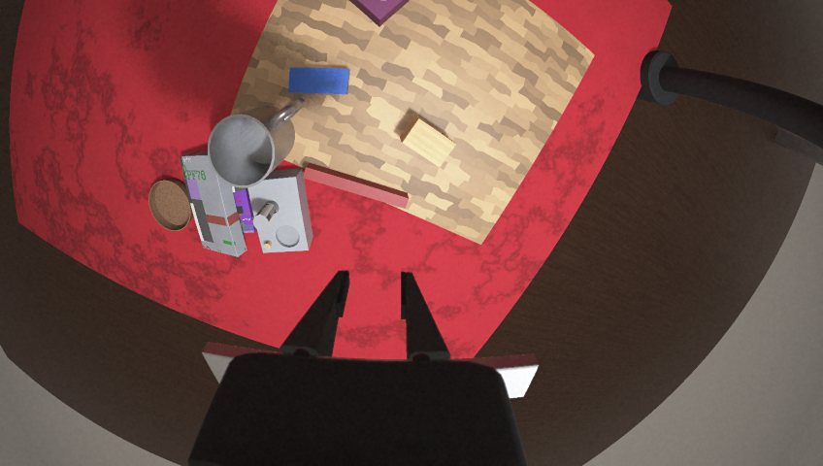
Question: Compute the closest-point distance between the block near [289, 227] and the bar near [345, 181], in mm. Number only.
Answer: 5

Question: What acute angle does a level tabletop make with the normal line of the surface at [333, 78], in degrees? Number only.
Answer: 90

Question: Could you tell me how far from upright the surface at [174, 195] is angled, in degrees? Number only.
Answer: 90

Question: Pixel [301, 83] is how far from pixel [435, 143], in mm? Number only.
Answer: 169

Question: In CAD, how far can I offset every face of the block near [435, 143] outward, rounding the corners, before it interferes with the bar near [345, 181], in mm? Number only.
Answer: 56

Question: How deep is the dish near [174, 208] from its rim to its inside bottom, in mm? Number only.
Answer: 14

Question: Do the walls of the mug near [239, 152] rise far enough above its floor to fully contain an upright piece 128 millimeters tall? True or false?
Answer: False.

